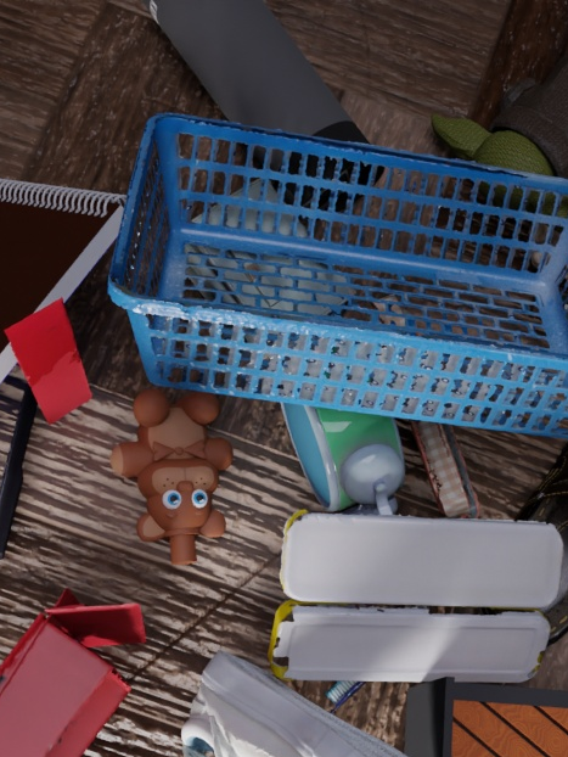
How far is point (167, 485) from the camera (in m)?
0.807
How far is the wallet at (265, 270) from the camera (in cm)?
89.7
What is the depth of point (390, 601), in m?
0.774
